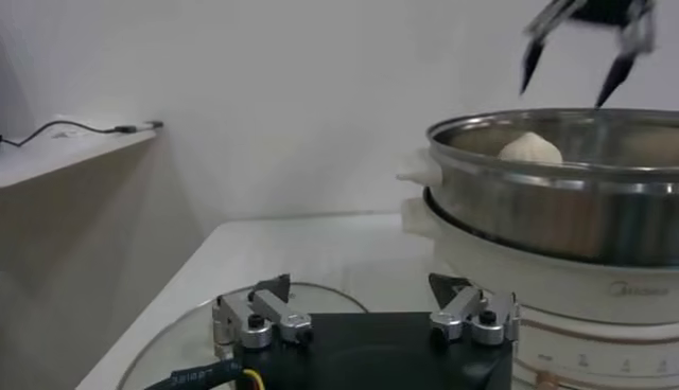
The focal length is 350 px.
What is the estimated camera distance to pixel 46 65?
0.683m

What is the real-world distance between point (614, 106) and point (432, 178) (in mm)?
524

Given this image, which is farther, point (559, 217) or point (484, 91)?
point (484, 91)

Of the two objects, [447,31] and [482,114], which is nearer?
[482,114]

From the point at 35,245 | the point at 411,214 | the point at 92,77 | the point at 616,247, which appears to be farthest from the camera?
the point at 35,245

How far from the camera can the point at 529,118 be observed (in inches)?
17.92

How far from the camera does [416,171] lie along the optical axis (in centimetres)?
34.5

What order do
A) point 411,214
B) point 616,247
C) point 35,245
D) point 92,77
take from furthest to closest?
point 35,245 > point 92,77 > point 411,214 > point 616,247

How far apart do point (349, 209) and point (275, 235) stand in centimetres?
16.6

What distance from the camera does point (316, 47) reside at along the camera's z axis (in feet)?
2.079

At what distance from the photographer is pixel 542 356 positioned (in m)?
0.294

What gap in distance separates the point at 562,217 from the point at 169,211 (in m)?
0.752

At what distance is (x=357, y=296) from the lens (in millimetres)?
477

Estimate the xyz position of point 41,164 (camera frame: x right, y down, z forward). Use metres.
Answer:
(-0.413, -0.046, 0.474)

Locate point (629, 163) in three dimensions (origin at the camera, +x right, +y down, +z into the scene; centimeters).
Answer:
(34.1, -4.1, 41.0)

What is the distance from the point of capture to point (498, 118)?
457 millimetres

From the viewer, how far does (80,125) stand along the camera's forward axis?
0.668m

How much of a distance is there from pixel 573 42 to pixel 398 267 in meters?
0.494

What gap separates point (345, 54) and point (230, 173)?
332 millimetres

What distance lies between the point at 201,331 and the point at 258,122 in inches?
16.03

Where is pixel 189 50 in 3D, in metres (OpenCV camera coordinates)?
(-0.290, -0.279, 0.653)

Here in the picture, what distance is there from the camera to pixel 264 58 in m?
0.647
